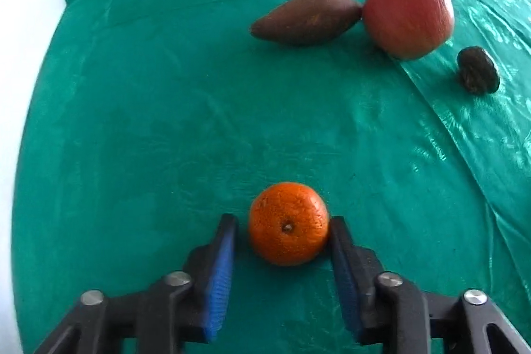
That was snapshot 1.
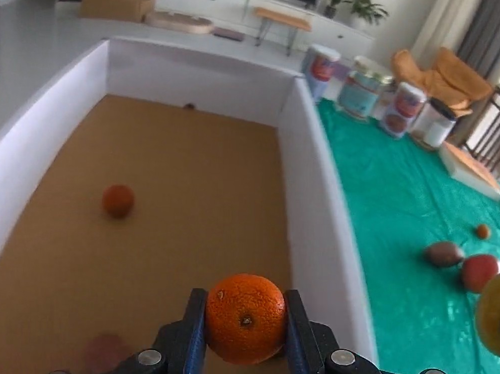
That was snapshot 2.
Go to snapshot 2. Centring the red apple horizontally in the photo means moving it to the left.
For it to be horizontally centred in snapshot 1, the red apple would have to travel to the left.
